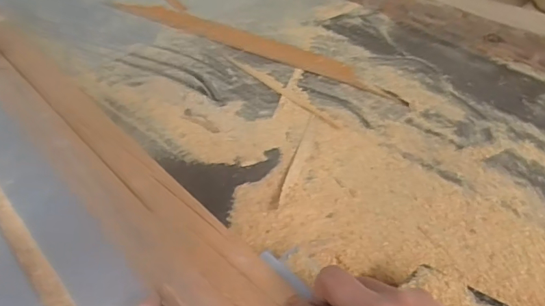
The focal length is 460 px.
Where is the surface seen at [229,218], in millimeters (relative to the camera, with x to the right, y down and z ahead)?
(-53, 80, 551)

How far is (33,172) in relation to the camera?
633 millimetres

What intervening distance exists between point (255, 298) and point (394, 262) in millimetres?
185

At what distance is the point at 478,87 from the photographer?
0.736 meters

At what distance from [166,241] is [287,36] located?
0.569m

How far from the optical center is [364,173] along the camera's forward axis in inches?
23.51

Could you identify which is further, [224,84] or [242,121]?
[224,84]

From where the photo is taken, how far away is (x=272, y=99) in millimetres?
730

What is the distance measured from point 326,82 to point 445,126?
20.2 cm

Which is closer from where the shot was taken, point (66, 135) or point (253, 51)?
point (66, 135)

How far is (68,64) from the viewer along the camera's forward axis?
0.833 m

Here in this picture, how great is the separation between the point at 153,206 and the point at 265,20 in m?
0.581

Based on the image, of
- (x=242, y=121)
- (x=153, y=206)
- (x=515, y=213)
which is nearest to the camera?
(x=153, y=206)

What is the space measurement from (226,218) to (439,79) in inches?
17.28

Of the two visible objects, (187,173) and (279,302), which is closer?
(279,302)

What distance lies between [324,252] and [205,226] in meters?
0.144

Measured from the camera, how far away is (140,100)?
733mm

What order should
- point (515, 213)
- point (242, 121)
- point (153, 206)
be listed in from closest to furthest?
1. point (153, 206)
2. point (515, 213)
3. point (242, 121)

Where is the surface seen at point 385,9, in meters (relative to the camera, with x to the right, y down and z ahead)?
(0.233, -0.295, 0.945)

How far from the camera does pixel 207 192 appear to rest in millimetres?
583

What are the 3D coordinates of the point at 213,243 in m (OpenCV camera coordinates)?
(-0.054, 0.084, 0.421)

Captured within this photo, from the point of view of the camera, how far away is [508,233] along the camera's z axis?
1.679 ft

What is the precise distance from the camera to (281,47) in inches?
33.37
